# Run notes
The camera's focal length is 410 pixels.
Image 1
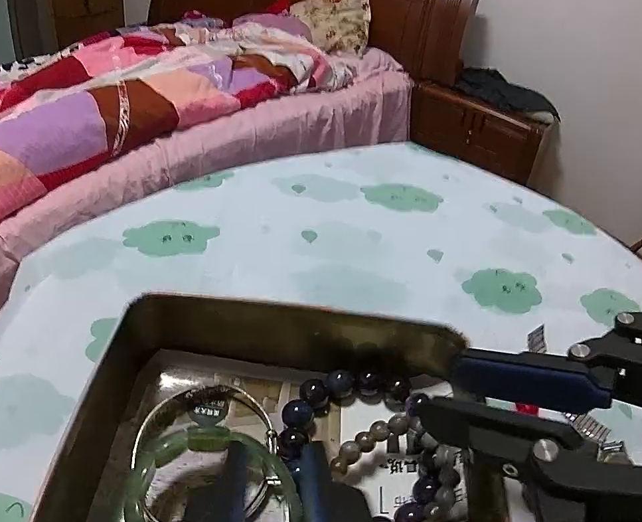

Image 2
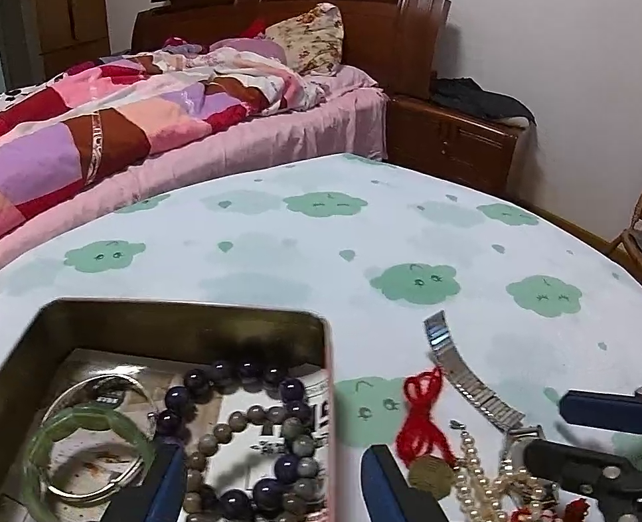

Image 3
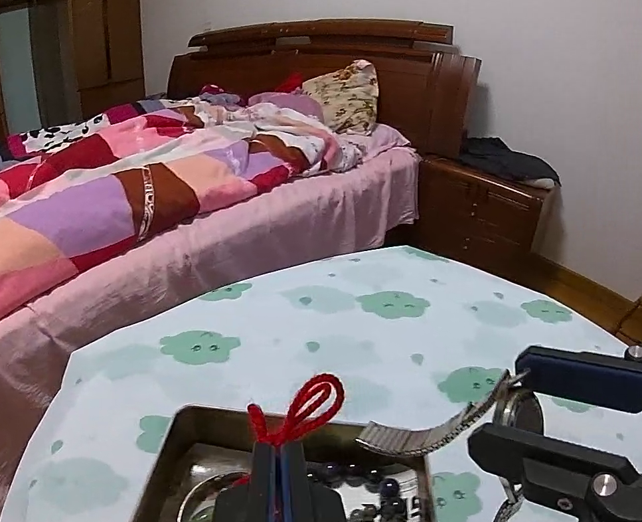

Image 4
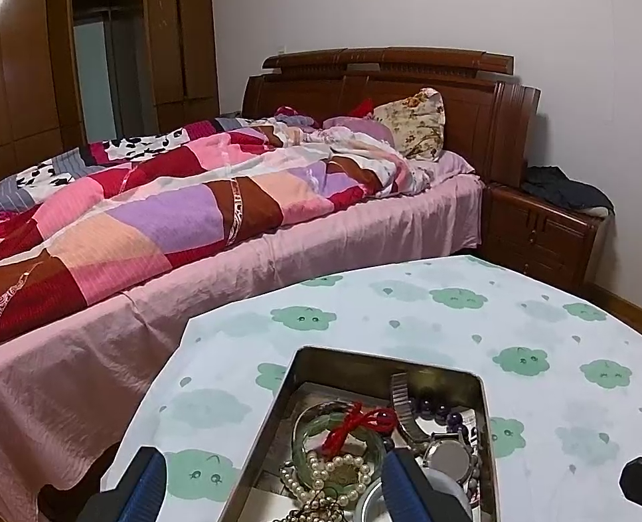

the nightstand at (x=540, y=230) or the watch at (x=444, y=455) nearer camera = The watch.
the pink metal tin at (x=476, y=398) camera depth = 11.2 inches.
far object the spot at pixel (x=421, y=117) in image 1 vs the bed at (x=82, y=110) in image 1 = The spot at pixel (x=421, y=117) in image 1.
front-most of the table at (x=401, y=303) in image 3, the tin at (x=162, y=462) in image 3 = The tin.
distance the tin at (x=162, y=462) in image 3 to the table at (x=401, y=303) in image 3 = 10.9 inches.
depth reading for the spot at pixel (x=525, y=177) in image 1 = 53.8 inches.
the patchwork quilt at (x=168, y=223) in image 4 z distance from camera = 34.4 inches.
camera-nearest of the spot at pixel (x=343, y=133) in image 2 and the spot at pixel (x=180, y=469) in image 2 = The spot at pixel (x=180, y=469) in image 2.
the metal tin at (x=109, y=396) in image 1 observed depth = 5.5 inches.
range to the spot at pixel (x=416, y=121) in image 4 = 70.3 inches.
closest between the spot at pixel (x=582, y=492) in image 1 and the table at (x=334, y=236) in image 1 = The spot at pixel (x=582, y=492) in image 1.
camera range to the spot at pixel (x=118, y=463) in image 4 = 10.6 inches.
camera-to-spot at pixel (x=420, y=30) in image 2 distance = 57.7 inches.
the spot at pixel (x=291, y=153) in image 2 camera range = 45.8 inches.
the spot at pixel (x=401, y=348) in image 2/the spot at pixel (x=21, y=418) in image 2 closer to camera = The spot at pixel (x=21, y=418) in image 2.
